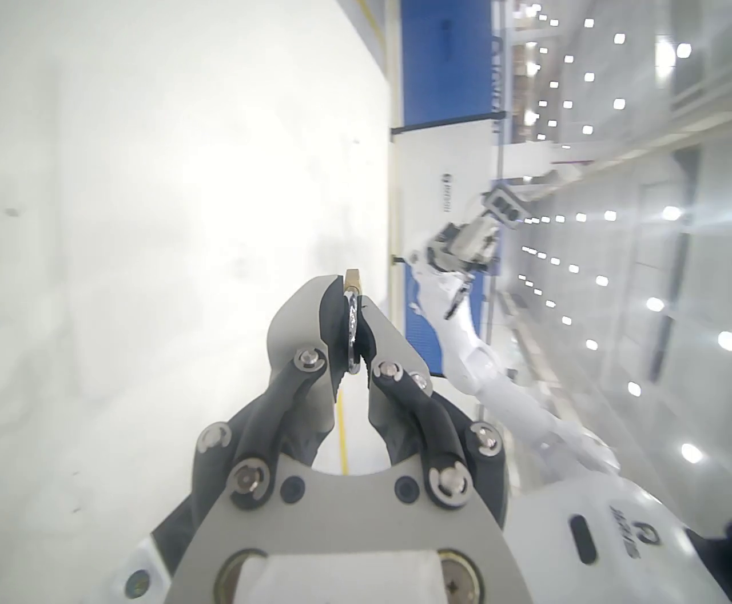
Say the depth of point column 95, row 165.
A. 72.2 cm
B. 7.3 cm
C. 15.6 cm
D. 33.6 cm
C
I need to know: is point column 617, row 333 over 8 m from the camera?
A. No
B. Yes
A
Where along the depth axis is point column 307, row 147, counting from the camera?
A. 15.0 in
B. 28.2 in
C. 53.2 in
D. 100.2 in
A
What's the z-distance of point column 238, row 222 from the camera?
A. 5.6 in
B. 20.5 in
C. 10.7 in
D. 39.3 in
C
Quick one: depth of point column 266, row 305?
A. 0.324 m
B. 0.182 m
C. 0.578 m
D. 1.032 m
A
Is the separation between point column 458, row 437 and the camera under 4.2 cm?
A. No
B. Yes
A
